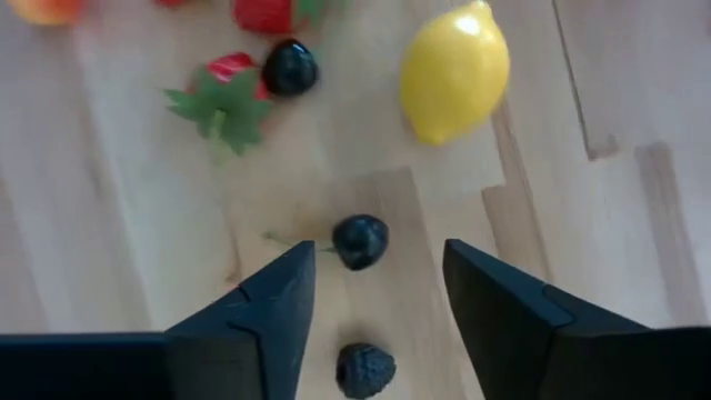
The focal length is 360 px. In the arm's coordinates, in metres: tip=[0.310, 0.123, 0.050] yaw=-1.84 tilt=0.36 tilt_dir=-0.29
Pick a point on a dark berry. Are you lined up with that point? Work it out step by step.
Dark berry: at (361, 240)
Going straight down, the gripper lands at: (378, 243)
Error right in the picture ~ -0.008 m
Error up in the picture ~ 0.001 m
Picture right, in the arm's axes = (cos(yaw), sin(yaw)) = (cos(-1.84), sin(-1.84)) = (-0.266, -0.964)
Picture up, in the arm's axes = (-sin(yaw), cos(yaw)) = (0.964, -0.266)
Move = error right * picture right + error up * picture up = -0.008 * (-0.266, -0.964) + 0.001 * (0.964, -0.266) = (0.003, 0.007) m
Target = tip + move = (0.310, 0.123) + (0.003, 0.007) = (0.313, 0.130) m
Length of the move = sqrt(0.003**2 + 0.007**2) = 0.008 m
Lined up (within 0.02 m)? 0.008 < 0.02, so yes
